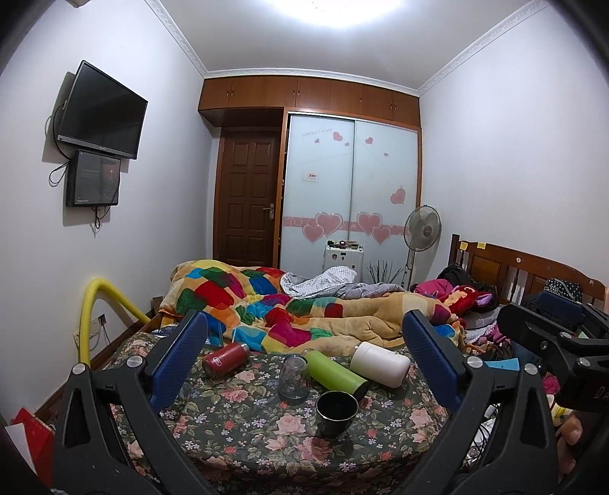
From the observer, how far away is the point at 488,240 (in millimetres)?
1277

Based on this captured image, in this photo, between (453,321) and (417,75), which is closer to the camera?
(453,321)

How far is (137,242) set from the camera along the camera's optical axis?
144.4 cm

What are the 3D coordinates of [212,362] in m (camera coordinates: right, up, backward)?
(-0.209, -0.262, -0.449)

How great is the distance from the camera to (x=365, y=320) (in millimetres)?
887

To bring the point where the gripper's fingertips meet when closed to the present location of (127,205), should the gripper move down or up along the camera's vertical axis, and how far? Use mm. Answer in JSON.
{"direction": "up", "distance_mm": 318}

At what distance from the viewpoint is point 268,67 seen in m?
2.041

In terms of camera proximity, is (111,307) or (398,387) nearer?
(398,387)

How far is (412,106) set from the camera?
2.208 metres

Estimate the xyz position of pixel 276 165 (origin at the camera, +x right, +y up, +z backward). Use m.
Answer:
(-0.370, 1.027, -2.890)

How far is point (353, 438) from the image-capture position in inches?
12.56

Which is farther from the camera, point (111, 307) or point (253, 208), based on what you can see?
point (253, 208)

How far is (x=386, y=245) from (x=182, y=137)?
243.7cm

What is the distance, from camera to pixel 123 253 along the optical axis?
1257mm

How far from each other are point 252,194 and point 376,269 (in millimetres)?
1790

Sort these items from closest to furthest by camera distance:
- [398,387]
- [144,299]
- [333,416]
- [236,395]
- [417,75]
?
[333,416]
[236,395]
[398,387]
[144,299]
[417,75]

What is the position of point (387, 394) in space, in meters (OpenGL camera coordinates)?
(0.187, -0.342, -0.435)

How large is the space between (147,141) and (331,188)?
1802 mm

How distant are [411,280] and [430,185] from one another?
1069 mm

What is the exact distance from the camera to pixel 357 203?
238.5cm

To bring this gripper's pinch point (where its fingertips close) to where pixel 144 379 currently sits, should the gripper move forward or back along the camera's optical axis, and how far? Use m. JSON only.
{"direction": "back", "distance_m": 0.071}

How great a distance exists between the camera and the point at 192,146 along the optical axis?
2235 mm

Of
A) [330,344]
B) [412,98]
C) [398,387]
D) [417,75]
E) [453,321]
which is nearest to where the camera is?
[398,387]

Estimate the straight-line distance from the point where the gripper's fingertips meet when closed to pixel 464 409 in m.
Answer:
0.100

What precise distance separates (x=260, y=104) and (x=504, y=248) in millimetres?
2567

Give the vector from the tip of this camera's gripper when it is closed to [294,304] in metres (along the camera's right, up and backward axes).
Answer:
(-0.052, -0.243, -0.944)

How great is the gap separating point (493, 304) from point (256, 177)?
9.356 feet
